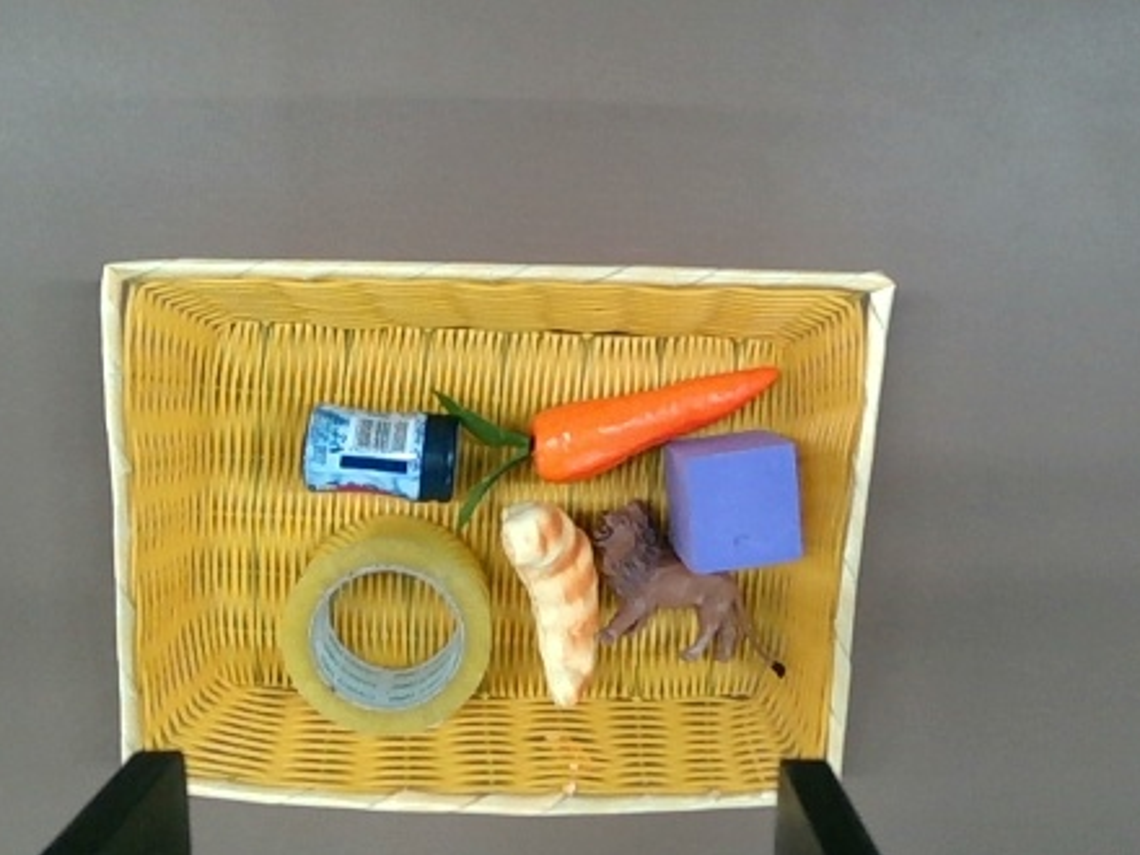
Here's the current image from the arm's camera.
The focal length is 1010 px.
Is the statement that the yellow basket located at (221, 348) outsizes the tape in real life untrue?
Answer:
No.
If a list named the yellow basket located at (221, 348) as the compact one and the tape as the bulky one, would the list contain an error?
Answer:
Yes.
